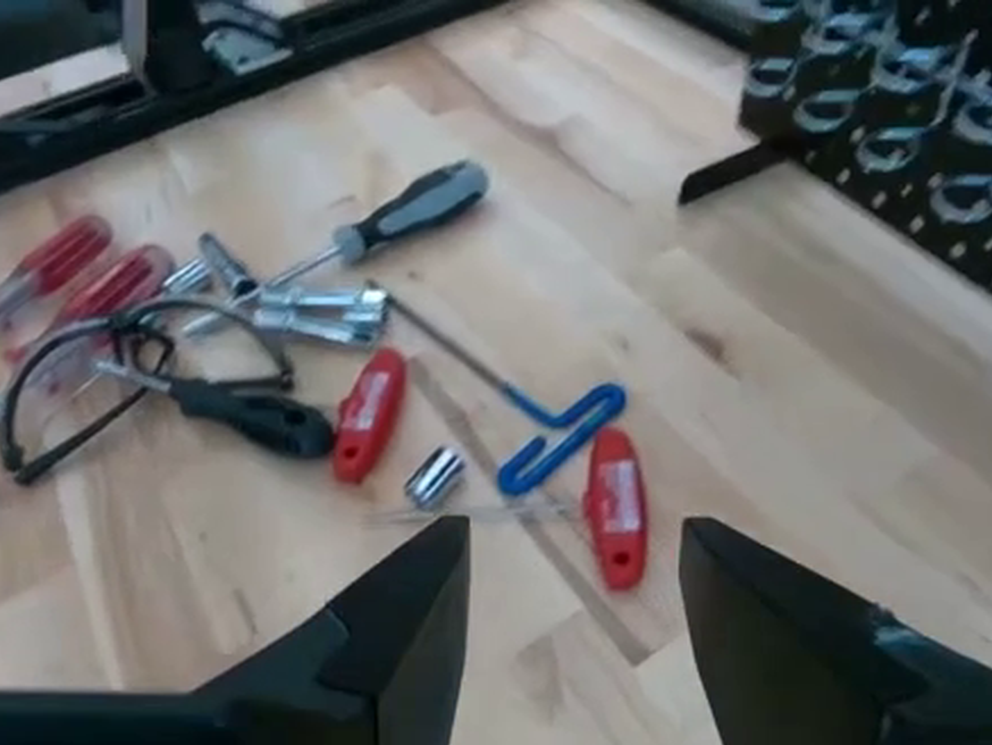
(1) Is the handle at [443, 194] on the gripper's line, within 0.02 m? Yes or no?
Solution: no
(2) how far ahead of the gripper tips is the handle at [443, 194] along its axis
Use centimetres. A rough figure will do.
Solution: The handle at [443, 194]: 37 cm.
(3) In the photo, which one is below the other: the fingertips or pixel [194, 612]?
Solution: In the photo, pixel [194, 612] is below the fingertips.
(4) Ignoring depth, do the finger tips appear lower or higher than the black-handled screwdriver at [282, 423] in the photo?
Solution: The finger tips are lower in the photo.
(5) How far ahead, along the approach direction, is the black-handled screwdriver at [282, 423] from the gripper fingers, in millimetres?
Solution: About 225 mm.
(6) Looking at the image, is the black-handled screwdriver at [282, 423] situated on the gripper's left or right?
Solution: Should be left.
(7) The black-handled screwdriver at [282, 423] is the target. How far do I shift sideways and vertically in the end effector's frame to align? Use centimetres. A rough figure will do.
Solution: It's 12 cm to the left and 7 cm down in the gripper's frame.
